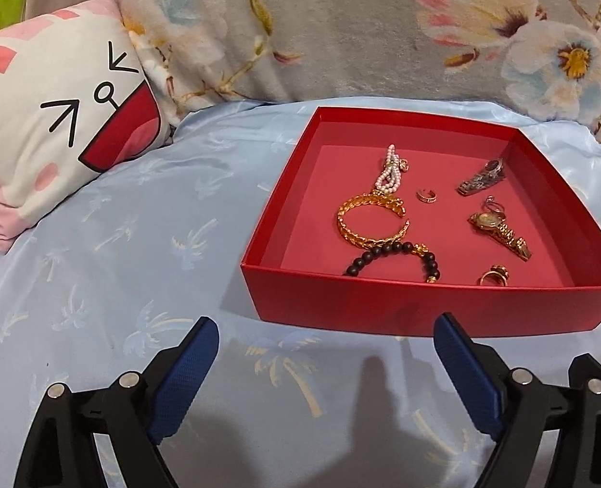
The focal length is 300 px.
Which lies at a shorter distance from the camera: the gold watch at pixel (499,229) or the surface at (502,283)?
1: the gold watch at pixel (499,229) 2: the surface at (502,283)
2
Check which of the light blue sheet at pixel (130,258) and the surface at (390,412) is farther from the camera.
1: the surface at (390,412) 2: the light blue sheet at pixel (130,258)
2
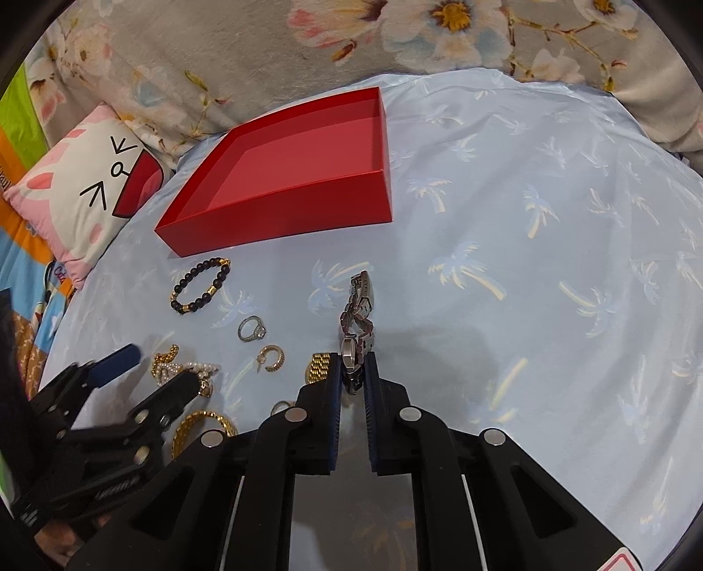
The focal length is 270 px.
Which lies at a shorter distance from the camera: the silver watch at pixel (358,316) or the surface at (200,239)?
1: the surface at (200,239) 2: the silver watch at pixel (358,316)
2
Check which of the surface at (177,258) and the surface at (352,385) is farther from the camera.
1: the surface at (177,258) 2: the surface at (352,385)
1
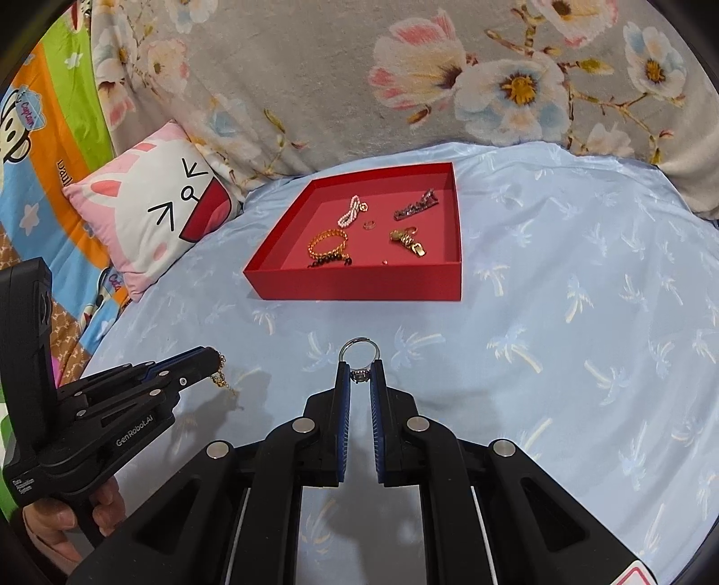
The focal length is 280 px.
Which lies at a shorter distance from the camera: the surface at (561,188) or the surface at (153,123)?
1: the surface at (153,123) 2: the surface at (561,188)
2
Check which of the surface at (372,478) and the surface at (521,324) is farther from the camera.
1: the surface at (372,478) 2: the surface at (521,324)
2
